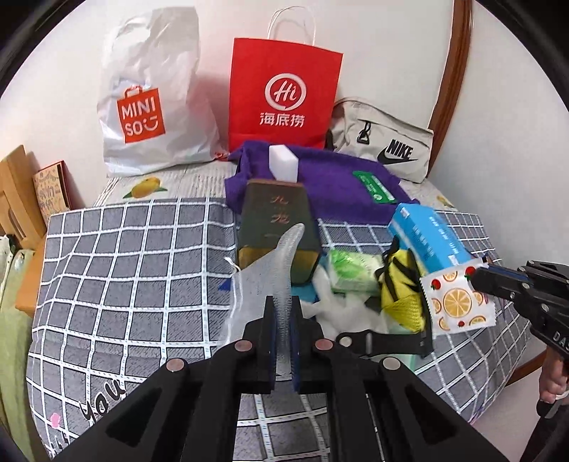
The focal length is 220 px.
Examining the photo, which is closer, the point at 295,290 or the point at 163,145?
the point at 295,290

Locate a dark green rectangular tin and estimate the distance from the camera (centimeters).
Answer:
(276,227), 21.4 centimeters

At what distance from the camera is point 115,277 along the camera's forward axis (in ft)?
0.683

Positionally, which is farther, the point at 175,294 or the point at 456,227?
the point at 456,227

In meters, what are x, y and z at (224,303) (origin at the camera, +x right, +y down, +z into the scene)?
(-0.058, 0.058, 0.214)

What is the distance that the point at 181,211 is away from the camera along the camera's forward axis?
28.2 cm

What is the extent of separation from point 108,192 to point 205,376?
42.8 centimetres

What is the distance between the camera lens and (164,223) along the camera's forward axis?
268 mm

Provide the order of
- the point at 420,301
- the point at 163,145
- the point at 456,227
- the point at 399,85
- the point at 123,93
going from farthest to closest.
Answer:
the point at 399,85 > the point at 456,227 > the point at 163,145 > the point at 123,93 > the point at 420,301

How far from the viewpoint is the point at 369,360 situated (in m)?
0.072

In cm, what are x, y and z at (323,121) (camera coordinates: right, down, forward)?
(9.5, -28.6, 43.2)

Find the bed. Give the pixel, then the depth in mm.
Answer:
(135, 270), 220 mm

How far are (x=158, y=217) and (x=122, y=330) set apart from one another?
16.2 centimetres

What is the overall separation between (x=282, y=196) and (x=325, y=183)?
19.2 centimetres

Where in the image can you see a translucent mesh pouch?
(265, 281)

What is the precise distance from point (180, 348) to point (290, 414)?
11.5 centimetres

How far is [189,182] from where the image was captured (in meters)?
0.362

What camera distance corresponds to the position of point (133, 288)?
0.204m

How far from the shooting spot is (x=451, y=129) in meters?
0.541

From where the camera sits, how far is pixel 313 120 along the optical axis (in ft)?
1.402
